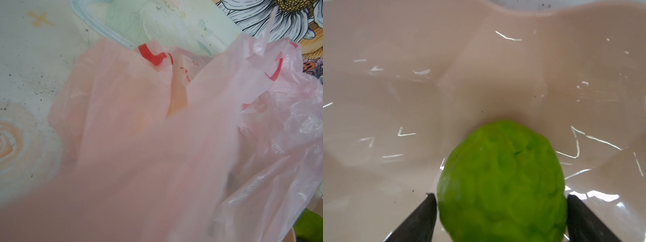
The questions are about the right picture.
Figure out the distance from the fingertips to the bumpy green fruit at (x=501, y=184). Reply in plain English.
About 3.0 cm.
